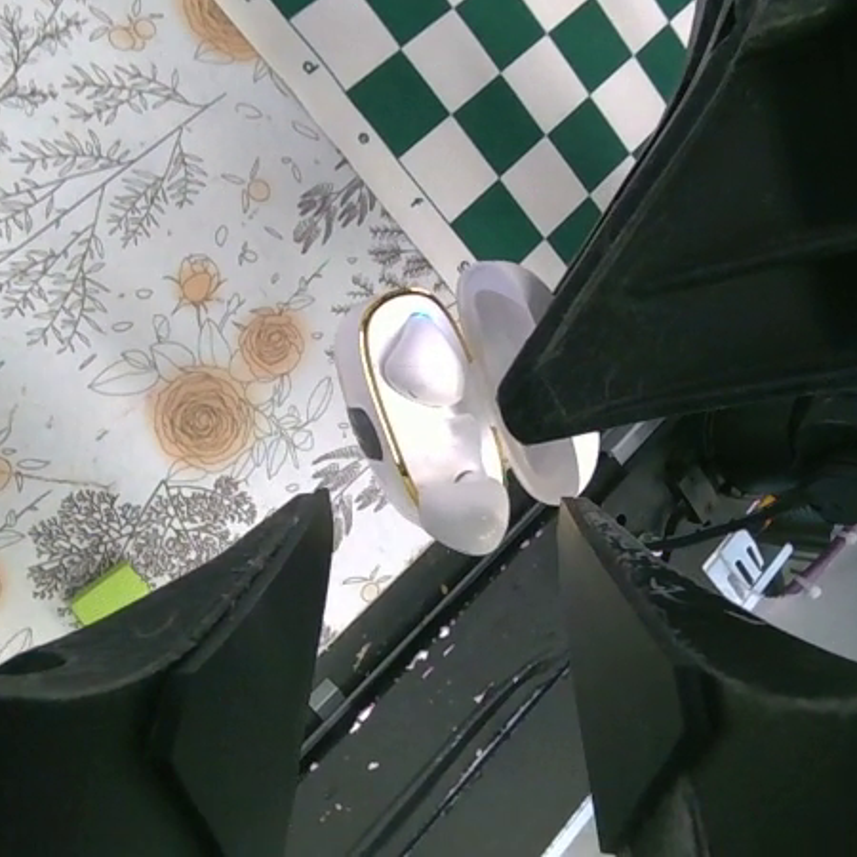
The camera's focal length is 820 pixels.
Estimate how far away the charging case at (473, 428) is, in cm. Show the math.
True size ≈ 5.0 cm
Opposite edges: (428, 293), (507, 528)
Apparent size = √((507 − 428)² + (528 − 293)²) = 248 px
Depth = focal length × true size / apparent size = 820 × 5.0 / 248 = 16.5 cm
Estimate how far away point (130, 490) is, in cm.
31.8
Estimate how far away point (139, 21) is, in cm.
32.5
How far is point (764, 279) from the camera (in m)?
0.14
